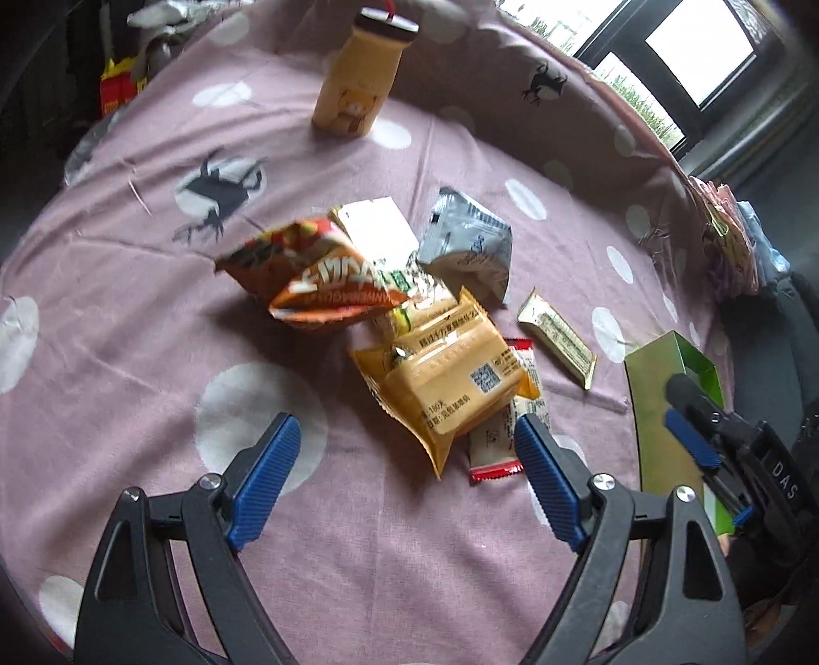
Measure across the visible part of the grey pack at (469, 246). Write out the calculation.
Physical span ≈ 6.8 cm
Edge pixels: (424, 230), (511, 261)
Span in the image = sqrt((511 - 424)^2 + (261 - 230)^2) = 92 px
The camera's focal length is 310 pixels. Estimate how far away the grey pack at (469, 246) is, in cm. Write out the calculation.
Distance from the camera = focal length * physical span / span in the image = 310 * 6.8 / 92 = 22.9 cm
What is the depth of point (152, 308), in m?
0.131
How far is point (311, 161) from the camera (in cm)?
23.0
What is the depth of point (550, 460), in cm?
8.3
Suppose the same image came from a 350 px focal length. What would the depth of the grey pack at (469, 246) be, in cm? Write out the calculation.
Distance from the camera = focal length * physical span / span in the image = 350 * 6.8 / 92 = 25.9 cm
